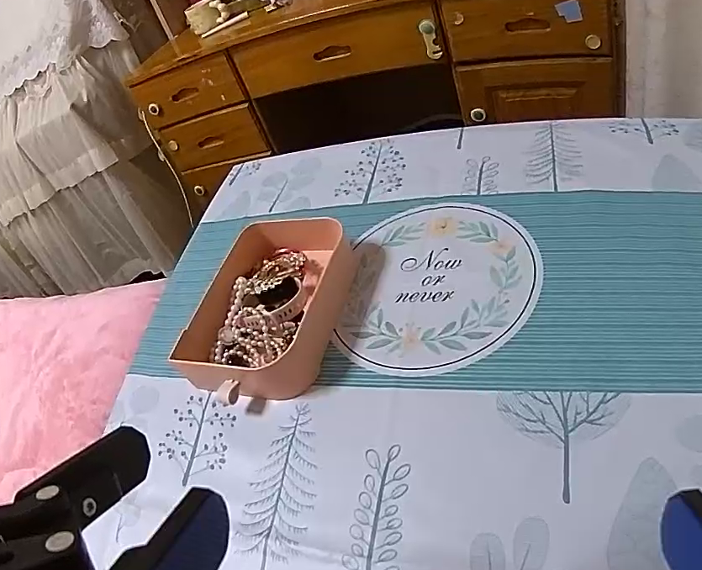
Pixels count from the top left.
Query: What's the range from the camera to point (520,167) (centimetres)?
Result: 52.6 centimetres
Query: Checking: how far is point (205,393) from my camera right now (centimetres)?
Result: 46.8 centimetres
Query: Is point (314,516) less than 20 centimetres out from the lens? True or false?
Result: false
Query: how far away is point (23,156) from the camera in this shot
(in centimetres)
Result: 135.6 centimetres
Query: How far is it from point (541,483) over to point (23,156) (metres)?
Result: 1.677 metres
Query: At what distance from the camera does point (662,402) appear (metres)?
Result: 0.307 metres
